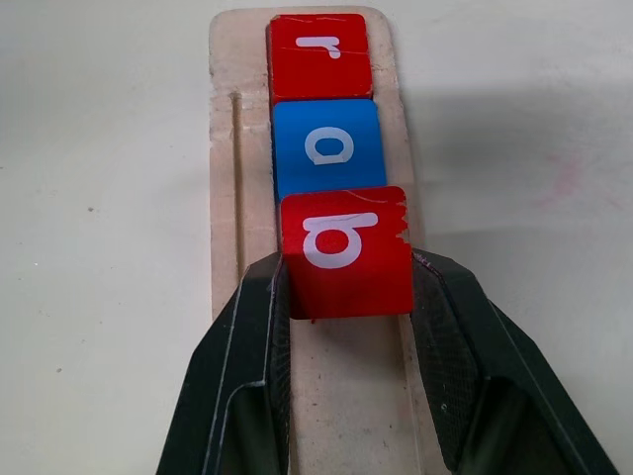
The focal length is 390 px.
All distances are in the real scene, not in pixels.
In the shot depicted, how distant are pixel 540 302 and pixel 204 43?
0.463 ft

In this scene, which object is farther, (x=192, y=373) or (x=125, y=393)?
(x=125, y=393)

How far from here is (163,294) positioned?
0.11m

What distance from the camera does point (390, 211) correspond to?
0.10 meters

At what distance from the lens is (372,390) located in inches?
3.97

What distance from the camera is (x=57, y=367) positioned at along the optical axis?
111mm

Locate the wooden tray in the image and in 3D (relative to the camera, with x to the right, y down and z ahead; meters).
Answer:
(229, 198), at (-0.025, -0.012, 0.117)

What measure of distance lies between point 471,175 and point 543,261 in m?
0.04

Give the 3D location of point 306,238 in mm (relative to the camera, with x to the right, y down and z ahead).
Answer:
(-1, 0, 94)

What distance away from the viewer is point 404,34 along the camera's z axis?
0.14 meters

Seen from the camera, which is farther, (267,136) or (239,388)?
(267,136)

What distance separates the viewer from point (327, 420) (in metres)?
0.10

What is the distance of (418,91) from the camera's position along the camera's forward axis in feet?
0.44

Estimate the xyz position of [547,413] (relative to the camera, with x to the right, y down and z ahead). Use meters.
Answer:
(0.034, 0.025, 0.056)

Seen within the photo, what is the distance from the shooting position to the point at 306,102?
0.391 feet

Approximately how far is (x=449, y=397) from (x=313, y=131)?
3.17 inches

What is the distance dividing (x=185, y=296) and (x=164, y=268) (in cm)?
1.1

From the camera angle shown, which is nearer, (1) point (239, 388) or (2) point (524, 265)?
(1) point (239, 388)
